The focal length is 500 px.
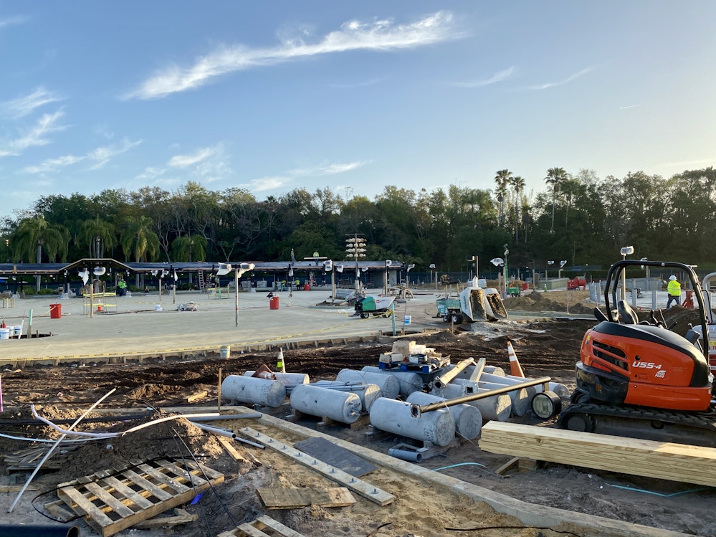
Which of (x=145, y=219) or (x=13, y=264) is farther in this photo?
(x=145, y=219)

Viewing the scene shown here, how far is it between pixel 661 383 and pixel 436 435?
9.02 ft

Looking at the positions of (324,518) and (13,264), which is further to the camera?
(13,264)

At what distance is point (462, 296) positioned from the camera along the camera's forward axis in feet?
72.6

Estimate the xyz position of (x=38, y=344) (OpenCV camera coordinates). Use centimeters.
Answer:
(-1094, 261, 1699)

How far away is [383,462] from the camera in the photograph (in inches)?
236

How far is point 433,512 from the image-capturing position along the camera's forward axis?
4784 mm

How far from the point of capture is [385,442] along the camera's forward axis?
284 inches

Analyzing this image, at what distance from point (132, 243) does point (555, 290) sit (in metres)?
56.2

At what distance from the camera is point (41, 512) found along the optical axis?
4.95 metres

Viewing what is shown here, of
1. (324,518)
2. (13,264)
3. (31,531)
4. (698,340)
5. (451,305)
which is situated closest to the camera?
(31,531)

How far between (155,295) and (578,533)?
5329 cm

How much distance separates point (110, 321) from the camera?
24.5 metres

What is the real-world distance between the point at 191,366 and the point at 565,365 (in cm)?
995

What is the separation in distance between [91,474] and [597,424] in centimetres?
607

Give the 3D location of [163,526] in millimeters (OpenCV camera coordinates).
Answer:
(-1844, 2451, 4712)

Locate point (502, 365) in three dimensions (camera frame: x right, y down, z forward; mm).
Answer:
(3845, 2586, 13239)

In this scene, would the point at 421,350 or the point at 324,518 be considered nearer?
the point at 324,518

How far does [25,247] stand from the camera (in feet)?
200

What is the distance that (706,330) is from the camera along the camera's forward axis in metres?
5.70

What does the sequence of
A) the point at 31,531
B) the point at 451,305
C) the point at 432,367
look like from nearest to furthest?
1. the point at 31,531
2. the point at 432,367
3. the point at 451,305

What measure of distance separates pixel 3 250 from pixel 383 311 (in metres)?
69.4

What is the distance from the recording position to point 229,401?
31.6 feet
